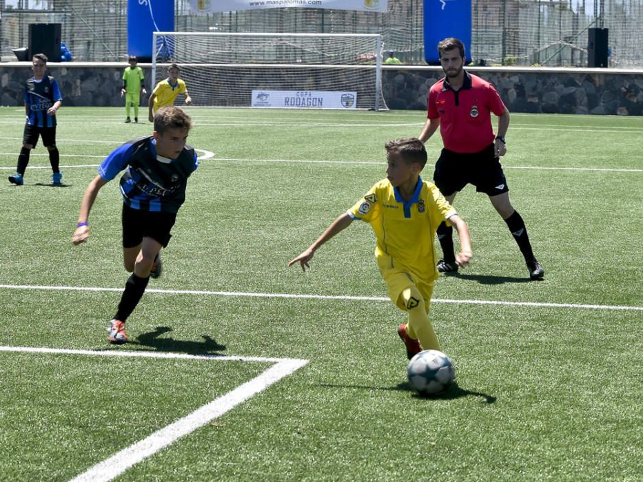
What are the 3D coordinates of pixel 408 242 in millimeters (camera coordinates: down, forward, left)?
(10, 6086, -508)

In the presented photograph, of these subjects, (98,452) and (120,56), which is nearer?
(98,452)

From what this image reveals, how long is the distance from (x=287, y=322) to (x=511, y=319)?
1.61 meters

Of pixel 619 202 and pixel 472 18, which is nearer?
pixel 619 202

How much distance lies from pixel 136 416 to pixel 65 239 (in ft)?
20.0

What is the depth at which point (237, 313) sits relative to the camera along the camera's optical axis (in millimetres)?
7574

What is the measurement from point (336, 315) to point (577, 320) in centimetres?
172

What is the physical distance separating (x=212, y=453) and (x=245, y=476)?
0.32m

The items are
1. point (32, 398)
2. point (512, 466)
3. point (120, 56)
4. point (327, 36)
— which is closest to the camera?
point (512, 466)

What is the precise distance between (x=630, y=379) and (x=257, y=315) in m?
2.77

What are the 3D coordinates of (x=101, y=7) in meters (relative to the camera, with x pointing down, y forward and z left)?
(-10.21, 45.53, 9.62)

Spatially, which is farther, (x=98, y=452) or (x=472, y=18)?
(x=472, y=18)

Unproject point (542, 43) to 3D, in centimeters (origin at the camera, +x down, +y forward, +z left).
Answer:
(-808, 4240, -902)

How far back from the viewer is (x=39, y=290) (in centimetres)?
824

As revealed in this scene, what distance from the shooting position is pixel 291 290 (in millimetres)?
8445

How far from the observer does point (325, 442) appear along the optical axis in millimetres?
4727

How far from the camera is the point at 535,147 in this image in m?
22.6

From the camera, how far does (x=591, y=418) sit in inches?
202

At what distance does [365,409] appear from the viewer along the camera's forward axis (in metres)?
5.25

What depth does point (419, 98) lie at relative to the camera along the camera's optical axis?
39.3 m

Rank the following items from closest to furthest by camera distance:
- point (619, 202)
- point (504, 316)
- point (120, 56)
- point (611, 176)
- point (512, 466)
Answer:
point (512, 466), point (504, 316), point (619, 202), point (611, 176), point (120, 56)

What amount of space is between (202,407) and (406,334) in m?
1.44

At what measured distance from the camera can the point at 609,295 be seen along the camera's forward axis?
27.3 feet
